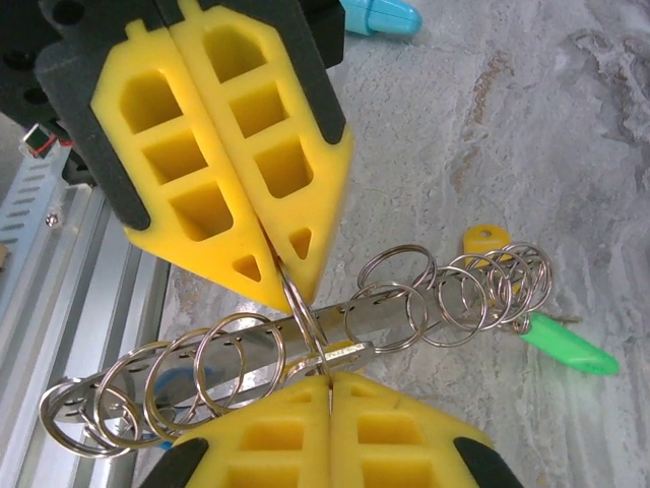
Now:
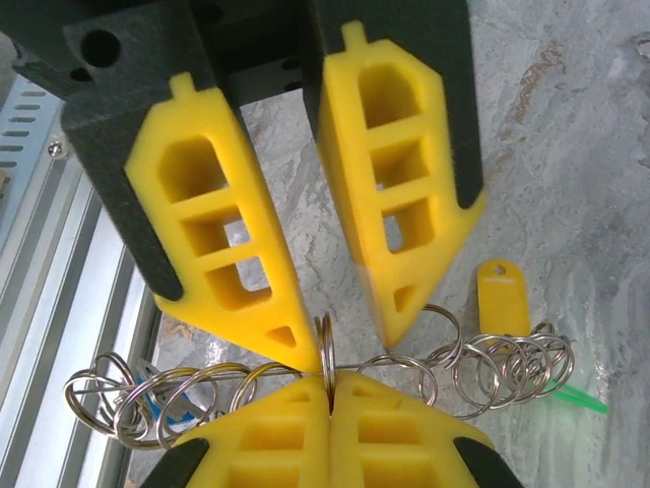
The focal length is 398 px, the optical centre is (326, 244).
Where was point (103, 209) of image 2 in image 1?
[96, 266]
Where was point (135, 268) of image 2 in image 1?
[128, 315]
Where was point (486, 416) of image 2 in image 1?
[500, 408]
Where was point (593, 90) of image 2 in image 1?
[543, 84]
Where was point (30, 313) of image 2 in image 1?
[28, 374]
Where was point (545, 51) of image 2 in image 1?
[492, 60]
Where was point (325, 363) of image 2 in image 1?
moved
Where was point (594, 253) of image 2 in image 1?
[578, 225]
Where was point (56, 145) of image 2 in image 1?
[52, 216]
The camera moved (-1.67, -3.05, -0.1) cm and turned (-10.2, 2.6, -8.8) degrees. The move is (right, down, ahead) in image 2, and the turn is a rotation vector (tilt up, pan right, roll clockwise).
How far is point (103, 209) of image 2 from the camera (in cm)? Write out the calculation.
Match in image 1: (96, 266)
Lens distortion: small
With the camera's turn undone = (96, 266) rotated by (10.2, -2.6, 8.8) degrees = (73, 156)
Shift in y = 156 - 209 = -53 px
Pixels from centre = 156 - 244 = -88 px
Depth = (focal length × move down - pixels from centre × move ahead) / shift = (398 × (-3.05) - (-88) × (-0.1)) / (-53) = (-1213.9 - 8.8) / (-53) = -1222.7 / (-53) = 23.1 cm
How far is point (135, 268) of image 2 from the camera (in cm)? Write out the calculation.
Match in image 1: (128, 315)
Lens distortion: small
With the camera's turn undone = (128, 315) rotated by (10.2, -2.6, 8.8) degrees = (104, 212)
Shift in y = 212 - 268 = -56 px
Pixels from centre = 212 - 244 = -32 px
Depth = (focal length × move down - pixels from centre × move ahead) / shift = (398 × (-3.05) - (-32) × (-0.1)) / (-56) = (-1213.9 - 3.2) / (-56) = -1217.1 / (-56) = 21.7 cm
